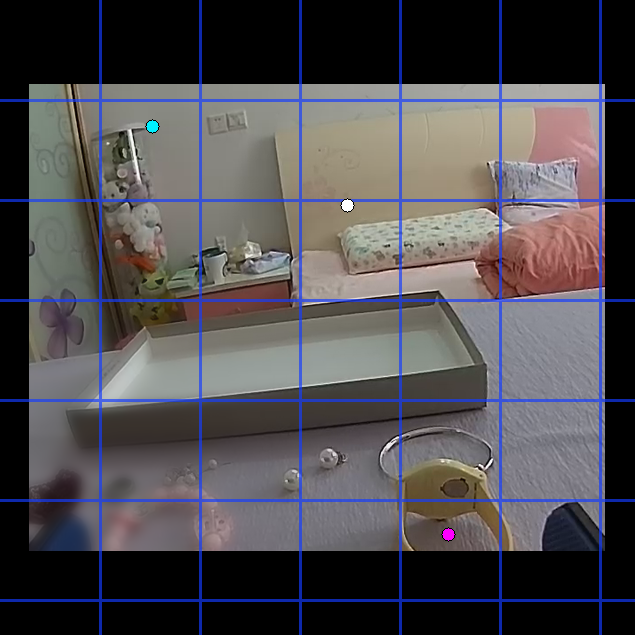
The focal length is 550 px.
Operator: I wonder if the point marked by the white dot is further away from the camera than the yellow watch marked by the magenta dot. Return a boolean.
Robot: true
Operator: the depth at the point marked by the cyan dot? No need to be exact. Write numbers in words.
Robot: two hundred thirty centimetres
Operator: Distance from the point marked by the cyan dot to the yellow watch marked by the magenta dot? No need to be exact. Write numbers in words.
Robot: two hundred forty-one centimetres
